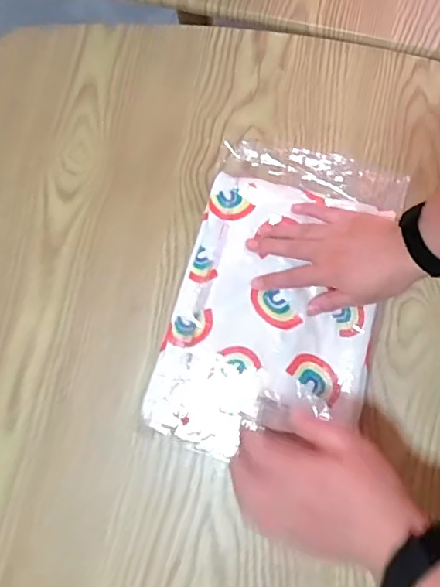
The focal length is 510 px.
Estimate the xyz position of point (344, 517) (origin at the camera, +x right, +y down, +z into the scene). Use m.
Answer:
(0.088, 0.146, 0.379)

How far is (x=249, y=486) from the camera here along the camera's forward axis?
0.398m

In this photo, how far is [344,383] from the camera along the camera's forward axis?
1.622 ft

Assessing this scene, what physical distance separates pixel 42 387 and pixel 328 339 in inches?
10.57

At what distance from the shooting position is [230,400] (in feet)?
1.649

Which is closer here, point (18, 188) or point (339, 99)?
point (339, 99)

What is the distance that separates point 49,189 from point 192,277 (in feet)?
0.607

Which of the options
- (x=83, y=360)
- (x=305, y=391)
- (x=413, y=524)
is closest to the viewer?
(x=413, y=524)

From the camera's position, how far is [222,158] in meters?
0.538

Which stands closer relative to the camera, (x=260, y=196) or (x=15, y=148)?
(x=260, y=196)

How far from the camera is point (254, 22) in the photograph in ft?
1.822

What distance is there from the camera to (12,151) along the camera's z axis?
0.597 metres

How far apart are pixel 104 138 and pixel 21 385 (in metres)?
0.252

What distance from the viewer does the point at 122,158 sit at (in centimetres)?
56.0

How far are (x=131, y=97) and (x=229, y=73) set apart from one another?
11.2cm

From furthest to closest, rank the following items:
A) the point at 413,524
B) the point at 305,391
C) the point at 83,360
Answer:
the point at 83,360 > the point at 305,391 > the point at 413,524

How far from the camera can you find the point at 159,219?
0.555 metres

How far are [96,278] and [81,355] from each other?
0.073 m

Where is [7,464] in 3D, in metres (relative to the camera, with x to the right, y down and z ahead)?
(-0.178, 0.139, 0.548)

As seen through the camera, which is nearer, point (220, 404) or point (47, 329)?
point (220, 404)

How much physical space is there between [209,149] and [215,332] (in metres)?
0.193

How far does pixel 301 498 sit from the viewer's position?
386 millimetres

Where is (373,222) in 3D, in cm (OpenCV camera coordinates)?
(14.6, -6.7, 46.8)
